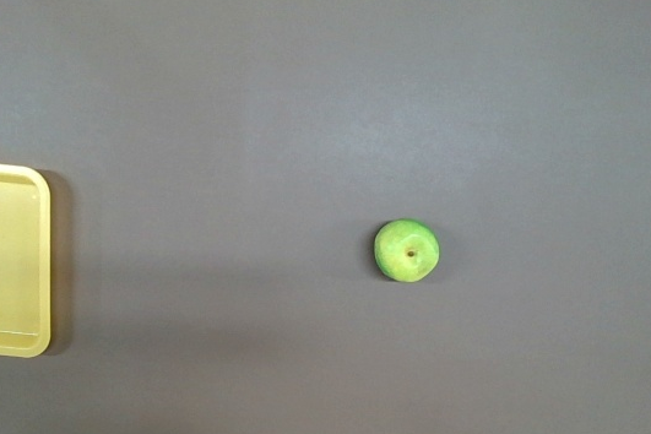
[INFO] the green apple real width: 0.078 meters
